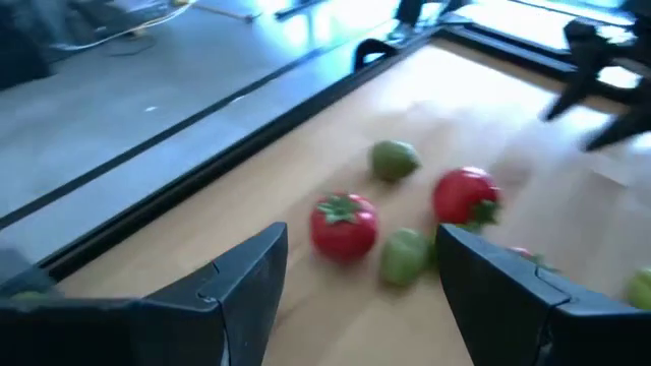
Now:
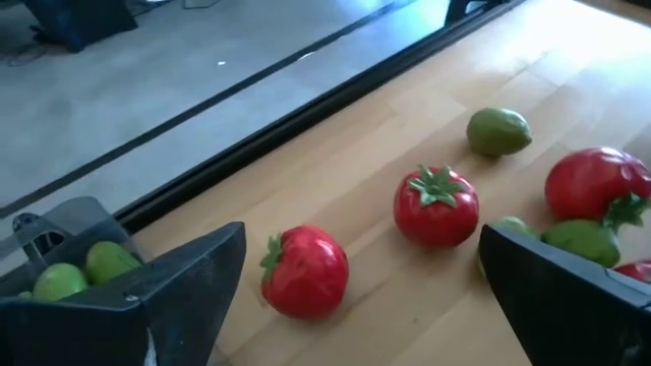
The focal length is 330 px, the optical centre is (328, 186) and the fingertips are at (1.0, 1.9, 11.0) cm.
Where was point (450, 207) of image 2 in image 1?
[352, 224]
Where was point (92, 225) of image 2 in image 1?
[12, 276]
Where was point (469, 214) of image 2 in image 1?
[369, 228]
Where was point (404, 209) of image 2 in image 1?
[315, 230]
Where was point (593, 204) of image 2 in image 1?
[462, 211]
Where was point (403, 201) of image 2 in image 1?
[314, 223]
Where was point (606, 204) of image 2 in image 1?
[471, 210]
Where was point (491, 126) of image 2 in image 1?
[386, 156]
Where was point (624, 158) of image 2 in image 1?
[479, 173]
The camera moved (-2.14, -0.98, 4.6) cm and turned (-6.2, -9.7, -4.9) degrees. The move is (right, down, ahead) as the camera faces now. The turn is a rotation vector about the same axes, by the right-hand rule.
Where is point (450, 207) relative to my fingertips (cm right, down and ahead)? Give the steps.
Same point in image 1: (352, 224)
Lens distortion: small
Without the rotation = (352, 224) rotated by (6.2, 9.7, 4.9) degrees = (407, 193)
Parallax in x = 407 - 450 = -43 px
Pixels from centre = 407 - 328 = 79 px
Depth = (focal length * move right - pixels from centre * move ahead) / parallax = (330 * (-2.14) - 79 * 4.6) / (-43) = (-706.2 - 363.4) / (-43) = -1069.6 / (-43) = 24.9 cm
Right of the camera = (x - centre x) * depth / focal length = (450 - 328) * 24.9 / 330 = 9.2 cm
Down from the camera = (y - centre y) * depth / focal length = (207 - 186) * 24.9 / 330 = 1.6 cm
From the fingertips = (right, down, depth) - fingertips = (9.2, 1.6, 24.9) - (1.0, 1.9, 11.0) = (8.2, -0.3, 13.9) cm
Would closing now pinch that exact spot? no
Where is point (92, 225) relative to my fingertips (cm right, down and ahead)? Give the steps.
Same point in image 1: (12, 276)
Lens distortion: small
Without the rotation = (12, 276) rotated by (6.2, 9.7, 4.9) degrees = (105, 209)
Parallax in y = 209 - 225 = -16 px
Pixels from centre = 209 - 186 = 23 px
Depth = (focal length * move down - pixels from centre * move ahead) / parallax = (330 * (-0.98) - 23 * 4.6) / (-16) = (-323.4 - 105.8) / (-16) = -429.2 / (-16) = 26.8 cm
Right of the camera ~ -19.4 cm
Down from the camera ~ 3.2 cm
From the fingertips = (right, down, depth) - fingertips = (-19.4, 3.2, 26.8) - (1.0, 1.9, 11.0) = (-20.4, 1.3, 15.8) cm
Would closing now pinch that exact spot? no
